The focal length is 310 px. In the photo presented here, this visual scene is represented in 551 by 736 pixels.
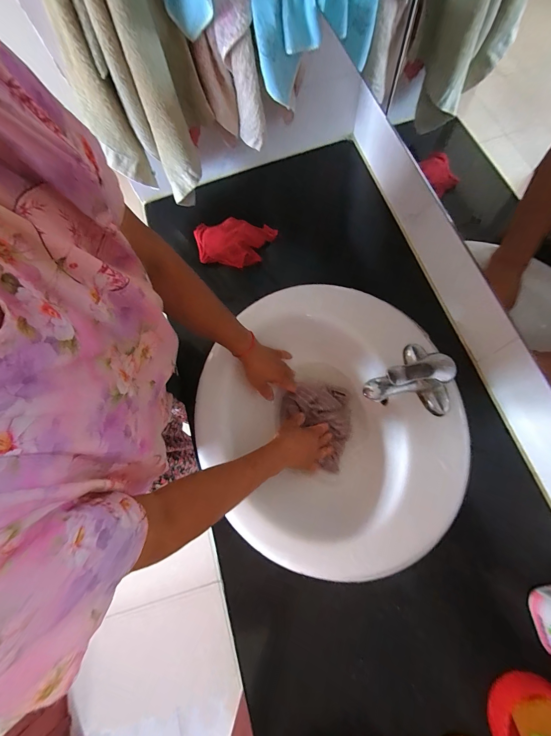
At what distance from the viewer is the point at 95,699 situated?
1122 millimetres

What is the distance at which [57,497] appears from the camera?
0.225 metres

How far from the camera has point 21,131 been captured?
7.73 inches

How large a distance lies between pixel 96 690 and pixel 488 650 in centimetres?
143.3

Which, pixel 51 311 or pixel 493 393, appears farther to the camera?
pixel 493 393

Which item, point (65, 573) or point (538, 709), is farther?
point (538, 709)

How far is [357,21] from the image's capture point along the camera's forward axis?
1.553 ft

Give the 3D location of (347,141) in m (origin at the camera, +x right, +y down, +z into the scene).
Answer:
(0.165, -0.518, 0.702)

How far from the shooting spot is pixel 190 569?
1200 mm

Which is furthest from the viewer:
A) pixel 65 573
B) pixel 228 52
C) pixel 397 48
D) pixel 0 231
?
pixel 397 48

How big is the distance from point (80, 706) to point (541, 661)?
4.966 feet

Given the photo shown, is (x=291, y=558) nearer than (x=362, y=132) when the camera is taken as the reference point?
Yes

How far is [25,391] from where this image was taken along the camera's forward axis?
0.686 ft

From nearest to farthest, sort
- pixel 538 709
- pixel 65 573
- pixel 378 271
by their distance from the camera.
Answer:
pixel 65 573 < pixel 538 709 < pixel 378 271

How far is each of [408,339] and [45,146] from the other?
0.533 meters

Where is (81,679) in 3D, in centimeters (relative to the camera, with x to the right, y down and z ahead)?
(-71.9, 115.4, 113.8)

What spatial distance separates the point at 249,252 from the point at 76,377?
46.5 centimetres

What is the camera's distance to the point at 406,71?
0.588 meters

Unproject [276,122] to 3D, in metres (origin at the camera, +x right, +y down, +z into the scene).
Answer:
(0.002, -0.508, 0.638)

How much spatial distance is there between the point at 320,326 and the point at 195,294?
0.801 ft

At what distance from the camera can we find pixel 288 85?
0.509 metres

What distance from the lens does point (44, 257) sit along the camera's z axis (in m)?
0.218

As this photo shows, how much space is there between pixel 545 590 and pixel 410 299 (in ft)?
2.295
